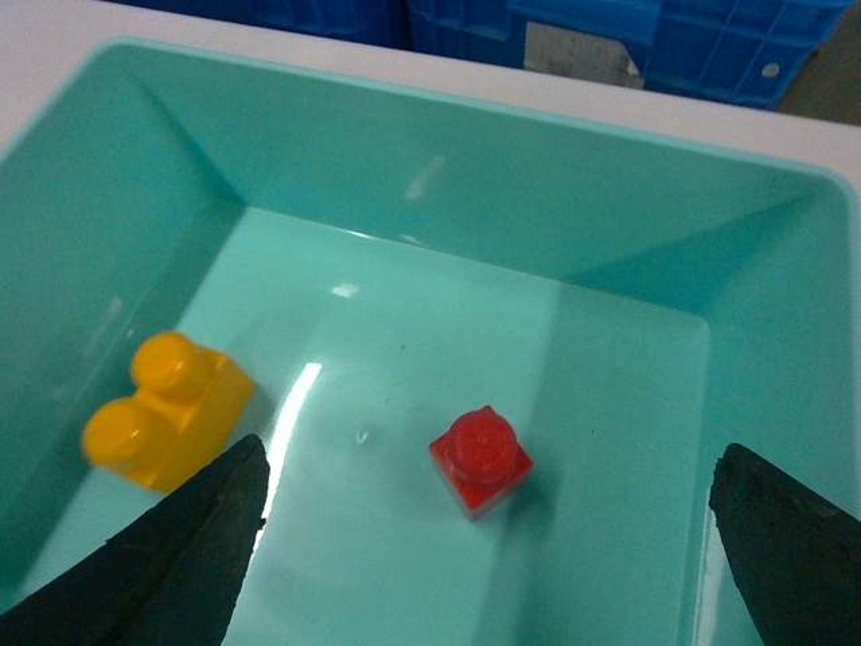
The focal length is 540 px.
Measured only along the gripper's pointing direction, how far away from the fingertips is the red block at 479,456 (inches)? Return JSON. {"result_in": 2.7}
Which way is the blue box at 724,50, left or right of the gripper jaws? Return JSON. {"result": "right"}
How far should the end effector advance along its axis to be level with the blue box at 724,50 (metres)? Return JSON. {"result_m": 0.344}
